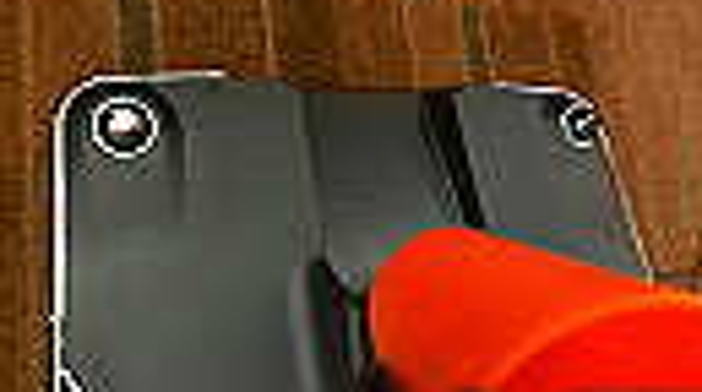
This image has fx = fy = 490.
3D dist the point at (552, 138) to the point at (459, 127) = 0.144 m
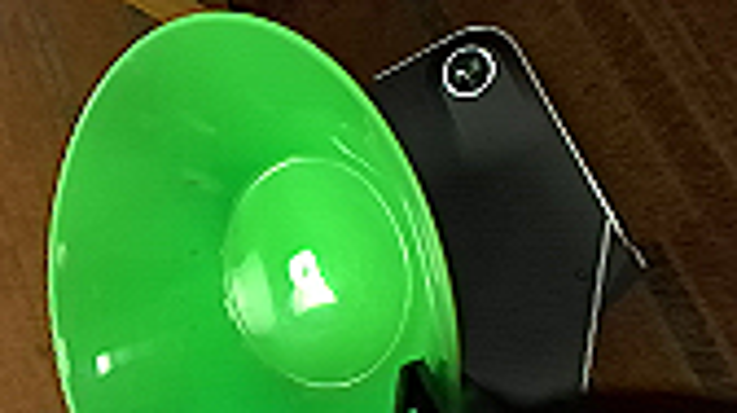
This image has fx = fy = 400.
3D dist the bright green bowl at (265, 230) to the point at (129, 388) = 0.091 m
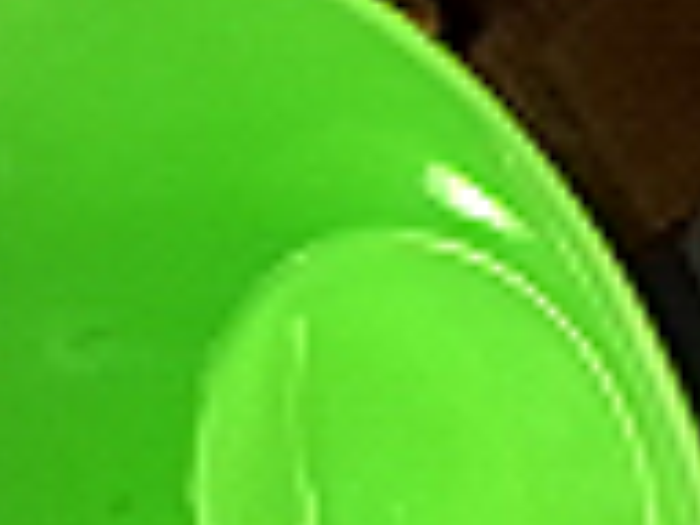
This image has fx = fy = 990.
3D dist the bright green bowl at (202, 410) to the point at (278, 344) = 0.023 m
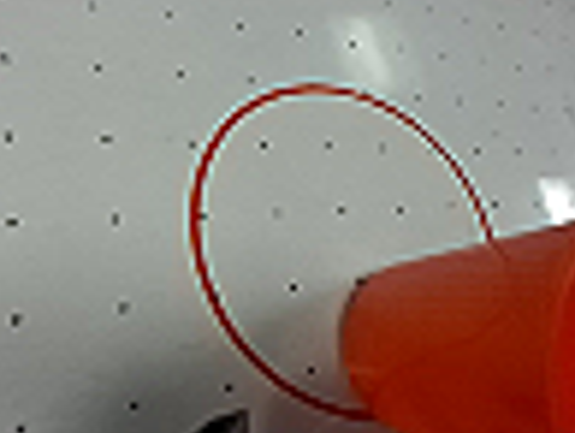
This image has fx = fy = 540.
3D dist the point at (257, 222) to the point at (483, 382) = 0.084 m
